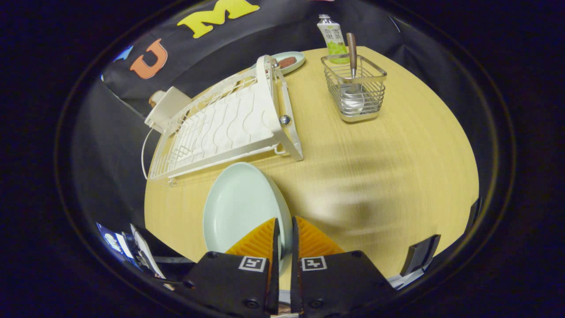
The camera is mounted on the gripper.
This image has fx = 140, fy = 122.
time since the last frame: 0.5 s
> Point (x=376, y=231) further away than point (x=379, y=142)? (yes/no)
No.
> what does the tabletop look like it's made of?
it looks like light-coloured wood.
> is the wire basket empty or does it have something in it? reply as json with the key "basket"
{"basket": "has something in it"}
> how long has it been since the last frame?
0.5 s
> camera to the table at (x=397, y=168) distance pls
16.4 cm.
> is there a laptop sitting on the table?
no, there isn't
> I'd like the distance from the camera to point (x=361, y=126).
21.3 cm.
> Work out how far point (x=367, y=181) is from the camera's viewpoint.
17.3 cm.
